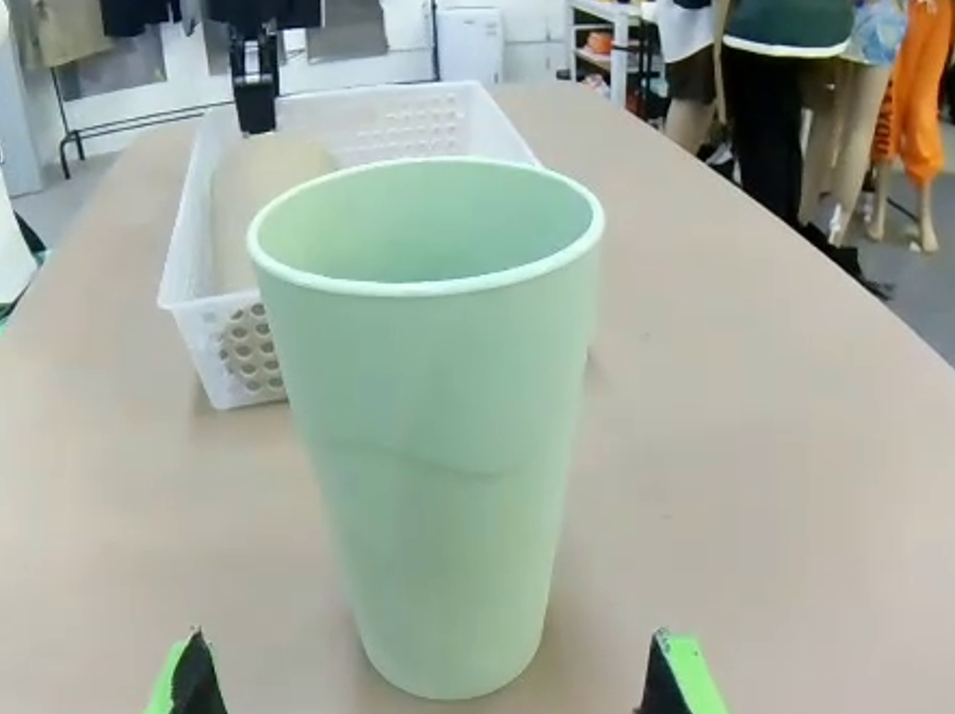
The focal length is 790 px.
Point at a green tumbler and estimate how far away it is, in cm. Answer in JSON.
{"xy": [429, 442], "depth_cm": 18.3}
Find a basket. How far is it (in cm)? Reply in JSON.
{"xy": [224, 306], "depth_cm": 35.0}
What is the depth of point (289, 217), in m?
0.203
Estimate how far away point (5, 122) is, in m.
3.236
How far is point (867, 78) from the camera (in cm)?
176.9
